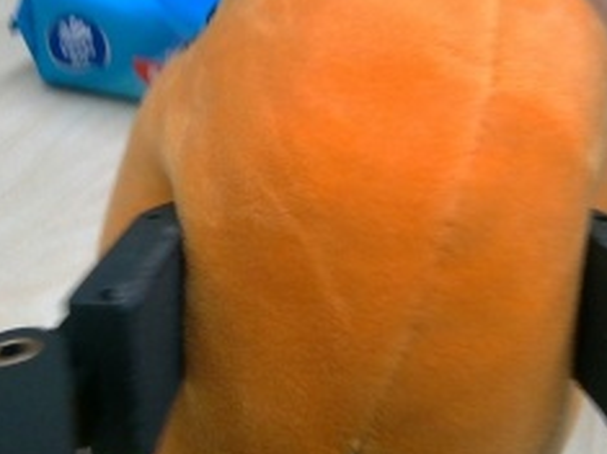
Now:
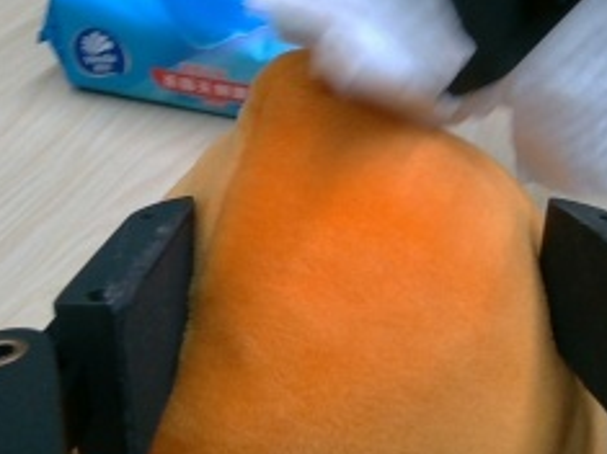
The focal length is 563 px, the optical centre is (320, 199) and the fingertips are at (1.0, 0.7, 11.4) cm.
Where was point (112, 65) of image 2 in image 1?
[90, 54]
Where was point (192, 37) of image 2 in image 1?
[180, 26]
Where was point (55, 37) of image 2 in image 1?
[28, 25]
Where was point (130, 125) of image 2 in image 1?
[107, 121]
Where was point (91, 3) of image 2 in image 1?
out of view
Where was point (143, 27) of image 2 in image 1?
[127, 15]
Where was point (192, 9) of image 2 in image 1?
out of view
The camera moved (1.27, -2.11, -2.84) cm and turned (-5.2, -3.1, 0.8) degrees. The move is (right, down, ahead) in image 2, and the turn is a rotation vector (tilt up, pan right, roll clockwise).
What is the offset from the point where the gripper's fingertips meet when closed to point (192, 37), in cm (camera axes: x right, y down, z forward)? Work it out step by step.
Match in image 1: (180, 26)
Lens distortion: small
Without the rotation = (180, 26) rotated by (5.2, 3.1, -0.8) degrees = (205, -27)
Parallax in y = -27 - 37 = -64 px
Pixels from centre = -27 - 199 = -226 px
Depth = (focal length * move down - pixels from centre * move ahead) / parallax = (563 * (-2.11) - (-226) * (-2.84)) / (-64) = (-1187.93 - 641.84) / (-64) = -1829.77 / (-64) = 28.6 cm
Right of the camera = (x - centre x) * depth / focal length = (192 - 320) * 28.6 / 563 = -6.5 cm
Down from the camera = (y - centre y) * depth / focal length = (37 - 199) * 28.6 / 563 = -8.2 cm
From the fingertips = (right, down, depth) - fingertips = (-6.5, -8.2, 28.6) - (1.0, 0.7, 11.4) = (-7.5, -8.9, 17.2) cm
Between the fingers? no
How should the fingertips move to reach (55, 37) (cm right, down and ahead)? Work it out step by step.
Match in image 1: (28, 25)
Lens distortion: small
Without the rotation = (28, 25) rotated by (5.2, 3.1, -0.8) degrees = (54, -23)
Parallax in y = -23 - 37 = -60 px
Pixels from centre = -23 - 199 = -222 px
Depth = (focal length * move down - pixels from centre * move ahead) / parallax = (563 * (-2.11) - (-222) * (-2.84)) / (-60) = (-1187.93 - 630.48) / (-60) = -1818.41 / (-60) = 30.3 cm
Right of the camera: about -14.4 cm
Down from the camera: about -8.8 cm
From the fingertips = (right, down, depth) - fingertips = (-14.4, -8.8, 30.3) - (1.0, 0.7, 11.4) = (-15.4, -9.5, 18.9) cm
Between the fingers? no
